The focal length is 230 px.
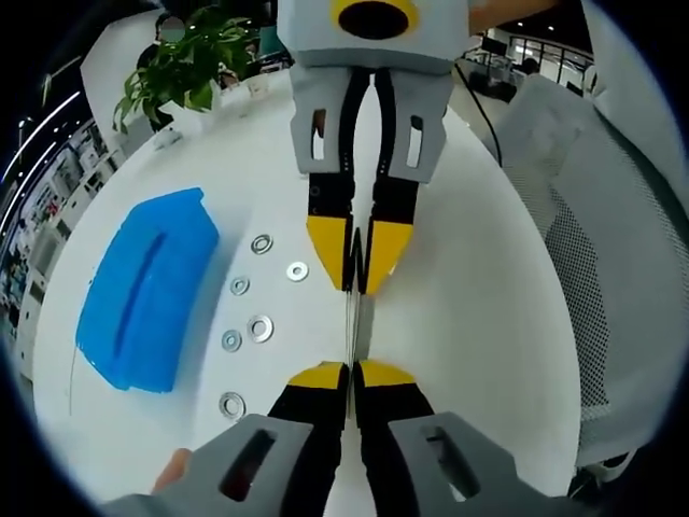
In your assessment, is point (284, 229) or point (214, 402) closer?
point (214, 402)

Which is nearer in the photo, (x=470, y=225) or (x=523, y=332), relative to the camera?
(x=523, y=332)

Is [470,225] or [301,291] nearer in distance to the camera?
[301,291]

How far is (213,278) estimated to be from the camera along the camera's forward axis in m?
0.17

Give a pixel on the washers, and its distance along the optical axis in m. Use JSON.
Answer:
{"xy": [261, 327], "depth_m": 0.139}

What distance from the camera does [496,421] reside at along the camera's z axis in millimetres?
92

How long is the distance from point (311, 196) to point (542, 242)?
213mm

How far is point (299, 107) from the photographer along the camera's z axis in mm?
94

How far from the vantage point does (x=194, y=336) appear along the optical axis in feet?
0.44

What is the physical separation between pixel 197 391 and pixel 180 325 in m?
0.05

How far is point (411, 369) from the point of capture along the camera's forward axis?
0.12m

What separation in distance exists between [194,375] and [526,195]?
1.258 feet

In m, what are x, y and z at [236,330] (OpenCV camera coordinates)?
(-0.078, 0.047, 0.139)

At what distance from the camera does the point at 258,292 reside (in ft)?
0.51

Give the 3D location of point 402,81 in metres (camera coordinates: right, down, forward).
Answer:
(0.025, -0.086, 0.082)

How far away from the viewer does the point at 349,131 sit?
10.3 cm

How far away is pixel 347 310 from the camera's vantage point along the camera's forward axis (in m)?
0.14

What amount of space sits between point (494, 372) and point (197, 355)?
0.659 ft
